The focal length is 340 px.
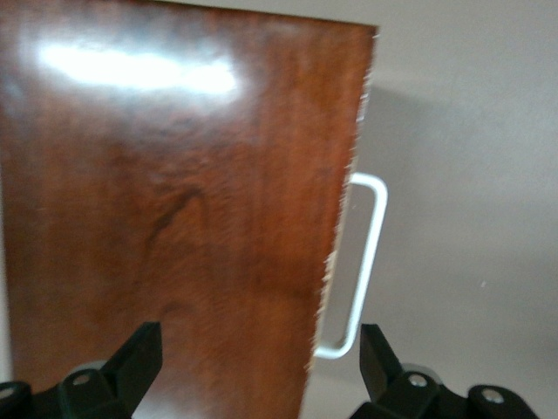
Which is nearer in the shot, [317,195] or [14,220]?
[317,195]

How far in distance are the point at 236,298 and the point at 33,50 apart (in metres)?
0.220

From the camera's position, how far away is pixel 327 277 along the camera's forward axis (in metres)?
0.231

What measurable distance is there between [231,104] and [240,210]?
6.9 cm

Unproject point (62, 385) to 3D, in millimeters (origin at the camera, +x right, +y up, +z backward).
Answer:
(-67, -52, -102)

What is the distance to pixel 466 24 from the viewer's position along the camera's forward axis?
368mm

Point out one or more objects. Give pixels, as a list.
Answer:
- handle (366,263)

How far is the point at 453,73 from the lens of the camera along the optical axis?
0.381 m

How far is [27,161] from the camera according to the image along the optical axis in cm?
24.6

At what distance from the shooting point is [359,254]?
0.444m

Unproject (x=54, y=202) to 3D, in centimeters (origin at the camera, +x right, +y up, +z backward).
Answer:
(-17.0, 0.8, -25.1)

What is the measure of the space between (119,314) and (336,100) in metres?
0.226

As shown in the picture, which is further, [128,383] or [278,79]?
[278,79]

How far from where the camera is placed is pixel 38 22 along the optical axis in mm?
222

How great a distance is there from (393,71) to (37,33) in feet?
1.112

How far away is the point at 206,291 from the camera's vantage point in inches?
9.73

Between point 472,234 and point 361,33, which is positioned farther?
point 472,234

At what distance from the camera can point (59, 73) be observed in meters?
0.228
